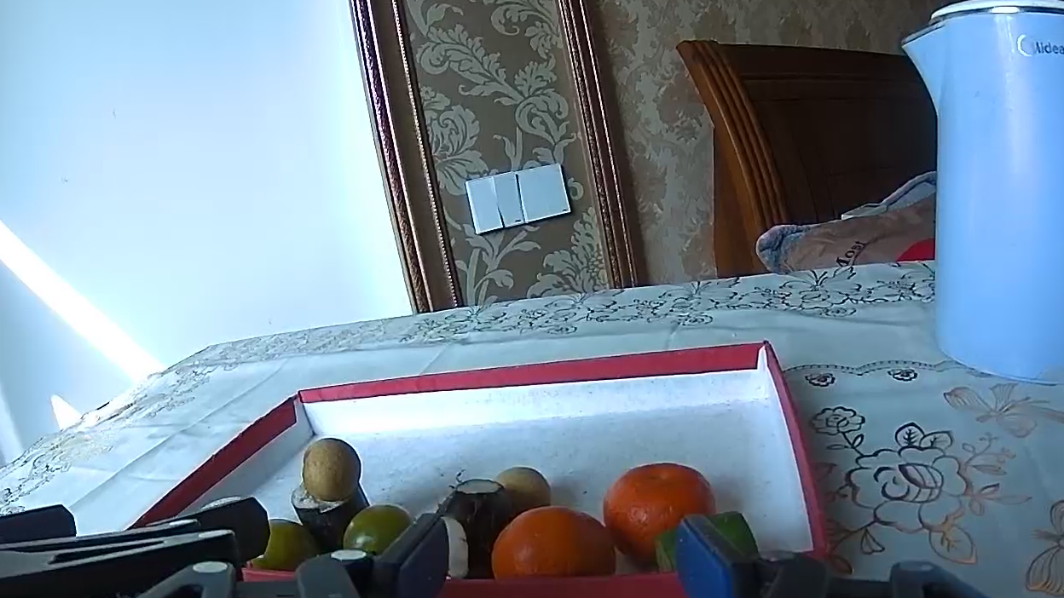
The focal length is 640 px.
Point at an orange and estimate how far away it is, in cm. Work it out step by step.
Pixel: (549, 541)
Edge pixels: (495, 543), (612, 540)
Span in the image = sqrt((612 - 495)^2 + (543 - 540)^2) = 117 px
Real span: about 4.0 cm
Distance = focal length * real span / span in the image = 640 * 4.0 / 117 = 21.9 cm
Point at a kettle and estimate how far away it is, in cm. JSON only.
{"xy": [1042, 245], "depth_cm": 28.7}
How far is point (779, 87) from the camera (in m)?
1.200
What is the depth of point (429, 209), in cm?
97.2
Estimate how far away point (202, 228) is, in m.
0.886
